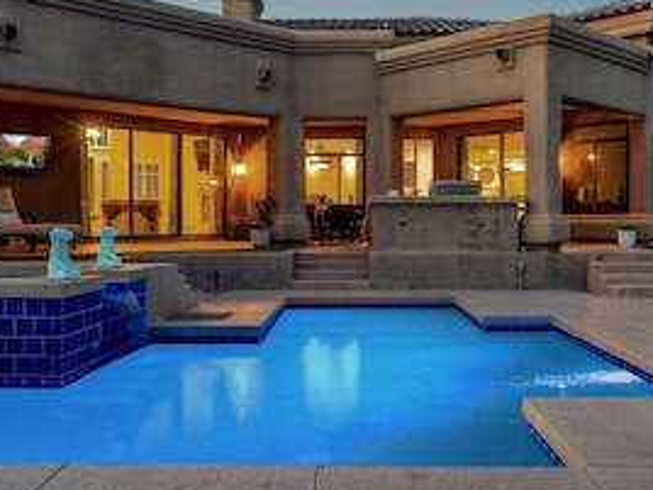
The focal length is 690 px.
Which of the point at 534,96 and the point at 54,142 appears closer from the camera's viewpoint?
the point at 534,96

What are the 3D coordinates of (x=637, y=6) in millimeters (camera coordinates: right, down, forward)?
(6795, -5222, 14659)

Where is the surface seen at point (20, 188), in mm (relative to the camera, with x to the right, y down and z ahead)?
(-6276, -1178, 14488)

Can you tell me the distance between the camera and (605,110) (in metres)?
14.6

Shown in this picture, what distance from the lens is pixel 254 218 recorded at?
15.3 metres

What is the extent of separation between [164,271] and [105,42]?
5944 mm

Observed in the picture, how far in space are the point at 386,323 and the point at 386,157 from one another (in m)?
6.32

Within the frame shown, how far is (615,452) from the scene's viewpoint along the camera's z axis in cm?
341

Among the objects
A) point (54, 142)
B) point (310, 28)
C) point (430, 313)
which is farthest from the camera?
point (310, 28)

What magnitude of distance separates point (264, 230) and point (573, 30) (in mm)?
7236

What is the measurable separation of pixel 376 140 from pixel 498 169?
3306 mm

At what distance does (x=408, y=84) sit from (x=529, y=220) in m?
3.99

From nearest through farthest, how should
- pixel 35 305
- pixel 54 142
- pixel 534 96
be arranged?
pixel 35 305
pixel 534 96
pixel 54 142

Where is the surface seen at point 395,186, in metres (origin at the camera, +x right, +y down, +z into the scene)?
(1.55, -1.30, 15.06)

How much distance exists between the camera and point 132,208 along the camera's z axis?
623 inches

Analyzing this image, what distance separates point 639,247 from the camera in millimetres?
13130

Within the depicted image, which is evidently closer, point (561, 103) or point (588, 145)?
point (561, 103)

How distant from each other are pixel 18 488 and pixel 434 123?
1439cm

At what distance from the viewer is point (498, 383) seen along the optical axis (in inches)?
251

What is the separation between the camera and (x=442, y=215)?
1161cm

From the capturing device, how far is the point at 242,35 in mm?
14038

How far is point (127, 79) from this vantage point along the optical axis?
1276 cm

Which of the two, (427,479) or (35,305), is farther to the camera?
(35,305)
